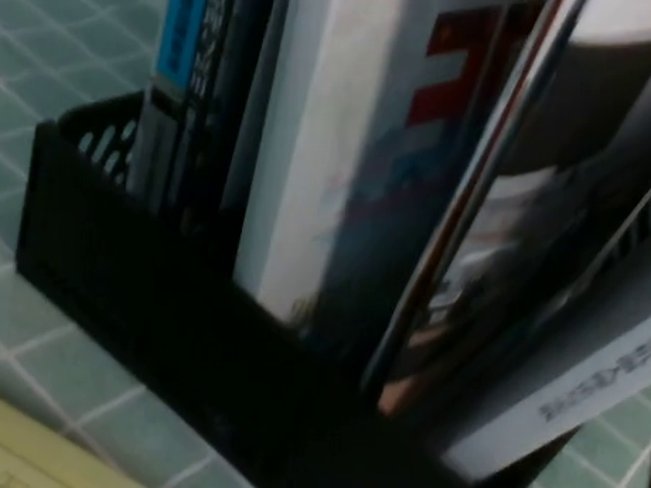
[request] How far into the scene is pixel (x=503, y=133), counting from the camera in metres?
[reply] 0.261 metres.
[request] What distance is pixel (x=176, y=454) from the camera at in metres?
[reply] 0.381 metres.
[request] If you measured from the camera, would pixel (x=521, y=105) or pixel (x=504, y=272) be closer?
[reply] Pixel (x=521, y=105).
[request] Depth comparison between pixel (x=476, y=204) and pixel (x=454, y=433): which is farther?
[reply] Pixel (x=454, y=433).
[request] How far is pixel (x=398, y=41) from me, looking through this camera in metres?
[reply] 0.285 metres.
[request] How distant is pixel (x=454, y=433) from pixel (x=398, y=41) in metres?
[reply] 0.148 metres.
